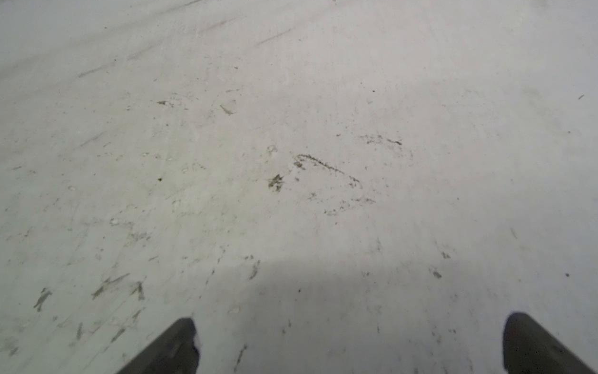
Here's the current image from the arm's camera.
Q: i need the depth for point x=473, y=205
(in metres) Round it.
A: 0.14 metres
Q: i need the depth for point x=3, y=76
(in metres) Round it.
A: 0.21 metres
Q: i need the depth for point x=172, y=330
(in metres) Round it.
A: 0.10 metres
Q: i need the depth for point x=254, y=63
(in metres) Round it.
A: 0.20 metres
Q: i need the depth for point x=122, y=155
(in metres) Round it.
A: 0.17 metres
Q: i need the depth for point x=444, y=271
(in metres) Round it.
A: 0.13 metres
